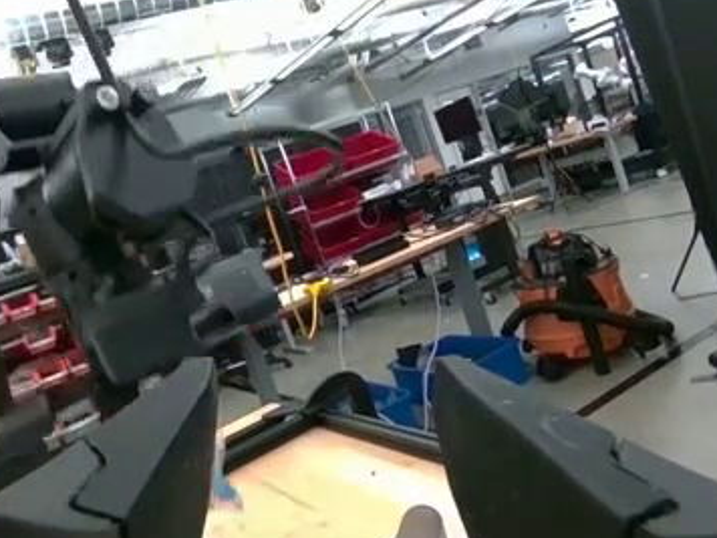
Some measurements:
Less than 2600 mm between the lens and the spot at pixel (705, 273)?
nope

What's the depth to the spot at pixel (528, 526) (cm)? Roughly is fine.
approx. 8 cm

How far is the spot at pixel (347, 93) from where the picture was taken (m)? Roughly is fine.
approx. 5.82 m

